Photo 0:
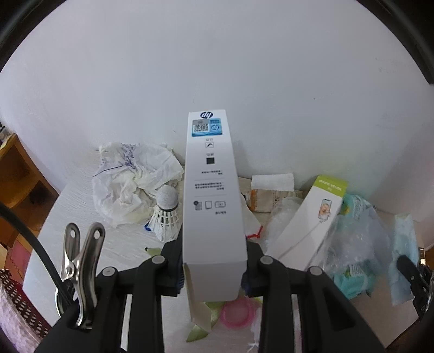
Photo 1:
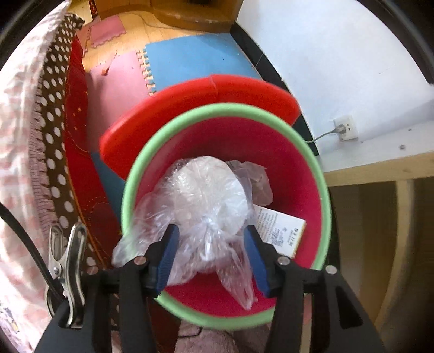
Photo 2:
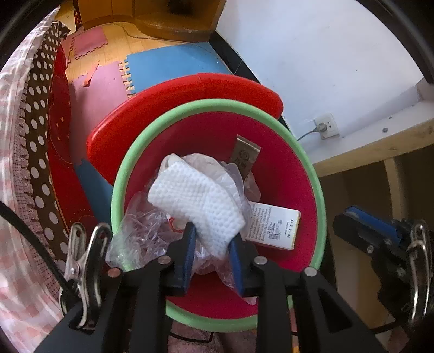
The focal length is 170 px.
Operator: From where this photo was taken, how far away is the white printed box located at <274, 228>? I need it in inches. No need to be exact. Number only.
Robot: 8
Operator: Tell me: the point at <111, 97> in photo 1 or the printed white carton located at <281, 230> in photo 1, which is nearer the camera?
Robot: printed white carton located at <281, 230> in photo 1
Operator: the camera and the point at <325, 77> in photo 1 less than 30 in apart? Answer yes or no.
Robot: Yes
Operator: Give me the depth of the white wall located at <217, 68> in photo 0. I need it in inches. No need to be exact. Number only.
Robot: 7
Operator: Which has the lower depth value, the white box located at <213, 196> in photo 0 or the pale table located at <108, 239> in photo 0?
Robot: white box
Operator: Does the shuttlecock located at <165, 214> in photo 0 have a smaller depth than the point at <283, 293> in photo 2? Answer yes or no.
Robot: No
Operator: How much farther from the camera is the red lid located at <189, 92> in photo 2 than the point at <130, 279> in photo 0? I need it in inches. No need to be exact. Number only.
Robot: 4
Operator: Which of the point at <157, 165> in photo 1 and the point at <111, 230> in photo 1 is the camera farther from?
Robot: point at <111, 230> in photo 1
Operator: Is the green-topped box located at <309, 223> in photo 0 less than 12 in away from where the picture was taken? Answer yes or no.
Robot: Yes
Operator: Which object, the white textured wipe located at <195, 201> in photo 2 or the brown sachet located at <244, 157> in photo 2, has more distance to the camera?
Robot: brown sachet
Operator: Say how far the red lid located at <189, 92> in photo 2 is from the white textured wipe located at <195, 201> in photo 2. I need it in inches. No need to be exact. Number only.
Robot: 5
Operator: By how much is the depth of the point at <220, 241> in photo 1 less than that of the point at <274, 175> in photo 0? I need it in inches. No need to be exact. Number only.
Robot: 4
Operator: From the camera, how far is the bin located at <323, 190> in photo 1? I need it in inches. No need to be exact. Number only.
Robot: 7
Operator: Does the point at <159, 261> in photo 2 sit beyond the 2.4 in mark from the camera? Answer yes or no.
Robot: Yes
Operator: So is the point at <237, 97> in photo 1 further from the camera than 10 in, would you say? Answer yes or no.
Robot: No
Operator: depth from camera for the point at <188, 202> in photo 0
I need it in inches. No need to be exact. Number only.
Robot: 3
